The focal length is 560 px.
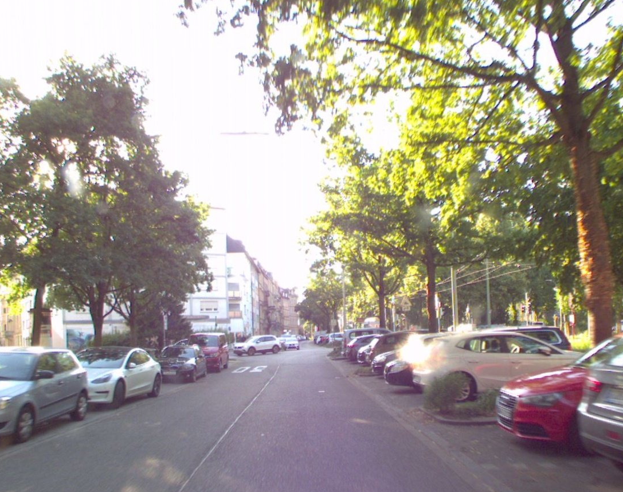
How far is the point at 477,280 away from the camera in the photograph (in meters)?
65.2

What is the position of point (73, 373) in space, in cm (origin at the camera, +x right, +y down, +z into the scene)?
(-467, 247, 1046)

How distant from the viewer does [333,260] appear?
37374 mm

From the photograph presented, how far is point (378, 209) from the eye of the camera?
2214 centimetres

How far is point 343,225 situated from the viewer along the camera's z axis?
63.2ft

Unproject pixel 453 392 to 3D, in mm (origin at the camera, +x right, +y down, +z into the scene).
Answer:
(2421, 2510, 9390)

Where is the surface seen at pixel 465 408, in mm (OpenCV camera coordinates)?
(2613, 2760, 9300)

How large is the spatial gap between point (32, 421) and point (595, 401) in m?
8.09

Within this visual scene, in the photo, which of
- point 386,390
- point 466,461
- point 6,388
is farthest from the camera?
point 386,390

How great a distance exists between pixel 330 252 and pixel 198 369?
43.0 feet

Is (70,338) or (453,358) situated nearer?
(453,358)

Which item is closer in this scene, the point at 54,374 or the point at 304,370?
the point at 54,374

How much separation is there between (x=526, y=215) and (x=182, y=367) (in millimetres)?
13279

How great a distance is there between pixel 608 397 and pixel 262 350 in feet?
141

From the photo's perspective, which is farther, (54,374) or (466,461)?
(54,374)

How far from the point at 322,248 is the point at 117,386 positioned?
71.2 ft

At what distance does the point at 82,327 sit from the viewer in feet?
207

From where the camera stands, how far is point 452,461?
6073 mm

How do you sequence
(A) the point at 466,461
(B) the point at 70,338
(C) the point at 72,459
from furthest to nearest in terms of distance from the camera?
(B) the point at 70,338 → (C) the point at 72,459 → (A) the point at 466,461

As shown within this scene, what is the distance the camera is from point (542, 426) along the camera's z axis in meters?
6.33

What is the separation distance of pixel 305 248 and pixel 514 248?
1575 centimetres

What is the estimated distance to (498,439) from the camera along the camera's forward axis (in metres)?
7.28

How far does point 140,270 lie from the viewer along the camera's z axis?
26.8 m
